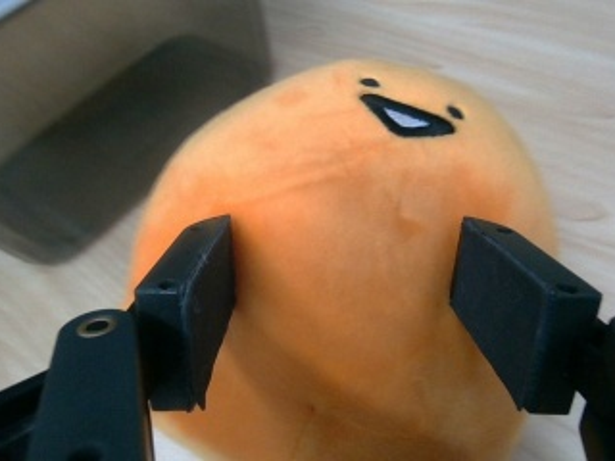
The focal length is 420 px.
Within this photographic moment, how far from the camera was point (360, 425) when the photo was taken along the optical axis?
11.2 cm

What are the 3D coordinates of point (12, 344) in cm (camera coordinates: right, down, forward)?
(-14.9, 5.8, 20.8)

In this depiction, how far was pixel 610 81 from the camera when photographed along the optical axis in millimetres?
233

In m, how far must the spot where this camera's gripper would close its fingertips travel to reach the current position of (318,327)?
0.02

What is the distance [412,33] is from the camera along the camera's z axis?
0.936ft

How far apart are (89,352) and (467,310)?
0.08 metres

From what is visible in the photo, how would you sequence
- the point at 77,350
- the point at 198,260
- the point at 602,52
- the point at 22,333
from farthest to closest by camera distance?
the point at 602,52
the point at 22,333
the point at 198,260
the point at 77,350

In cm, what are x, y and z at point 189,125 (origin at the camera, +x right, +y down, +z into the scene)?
(-7.8, -6.9, 27.4)

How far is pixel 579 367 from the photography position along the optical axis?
7.0 cm

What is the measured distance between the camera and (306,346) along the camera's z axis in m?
0.11

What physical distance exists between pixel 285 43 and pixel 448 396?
0.27 metres

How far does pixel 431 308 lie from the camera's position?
11.3 centimetres

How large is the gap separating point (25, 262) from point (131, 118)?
0.10 meters

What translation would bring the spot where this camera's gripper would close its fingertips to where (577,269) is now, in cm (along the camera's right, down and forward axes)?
(10.8, 1.1, 6.7)

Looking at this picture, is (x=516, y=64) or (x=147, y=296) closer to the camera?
(x=147, y=296)

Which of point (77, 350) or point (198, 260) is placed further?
point (198, 260)

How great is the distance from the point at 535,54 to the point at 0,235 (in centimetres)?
32.6

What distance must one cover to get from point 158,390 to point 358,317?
0.06m

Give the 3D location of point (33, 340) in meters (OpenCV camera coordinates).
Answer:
(-0.138, 0.056, 0.207)

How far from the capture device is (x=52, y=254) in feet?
0.77

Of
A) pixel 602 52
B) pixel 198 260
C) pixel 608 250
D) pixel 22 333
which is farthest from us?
pixel 602 52

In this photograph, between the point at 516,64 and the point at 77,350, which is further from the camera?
the point at 516,64

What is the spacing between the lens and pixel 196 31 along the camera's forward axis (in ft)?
0.85

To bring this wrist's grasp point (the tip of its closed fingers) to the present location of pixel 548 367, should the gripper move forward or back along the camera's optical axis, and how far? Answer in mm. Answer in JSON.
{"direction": "back", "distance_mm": 42}

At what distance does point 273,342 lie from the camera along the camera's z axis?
0.11 m

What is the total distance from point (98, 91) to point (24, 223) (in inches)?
3.56

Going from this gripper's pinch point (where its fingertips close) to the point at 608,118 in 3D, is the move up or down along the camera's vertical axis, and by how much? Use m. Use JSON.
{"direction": "up", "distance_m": 0.066}
